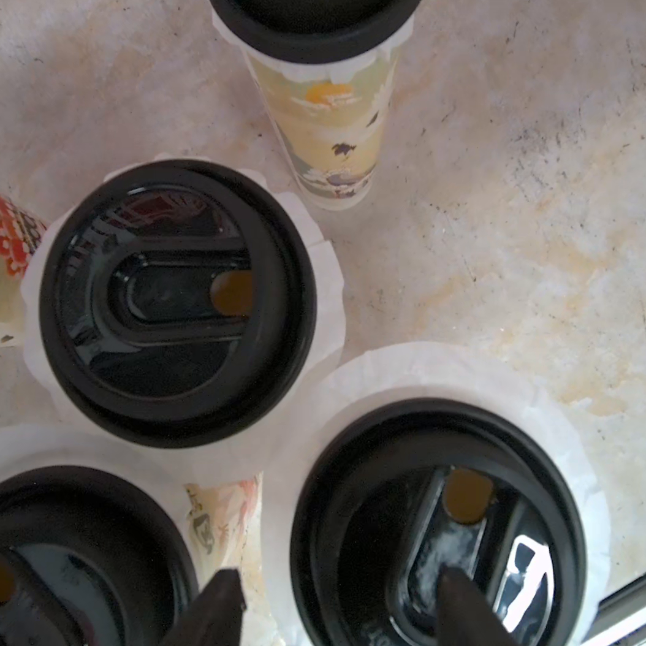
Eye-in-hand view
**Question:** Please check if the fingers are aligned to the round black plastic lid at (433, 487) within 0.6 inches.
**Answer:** no

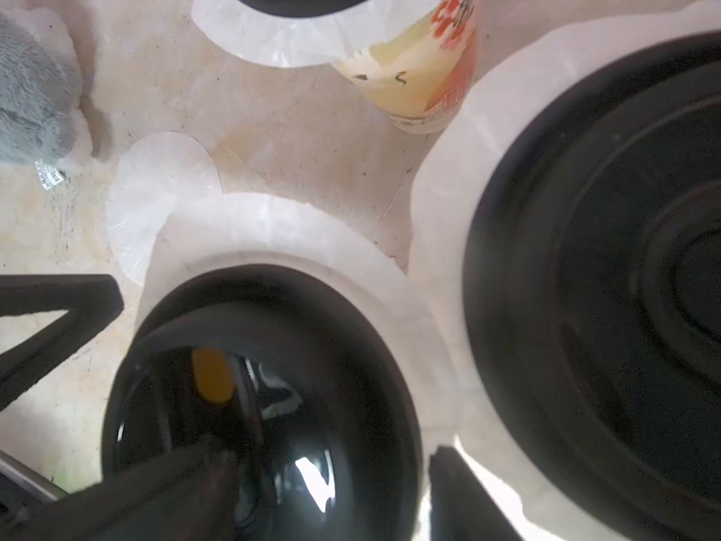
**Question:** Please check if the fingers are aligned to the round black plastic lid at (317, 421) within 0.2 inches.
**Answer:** no

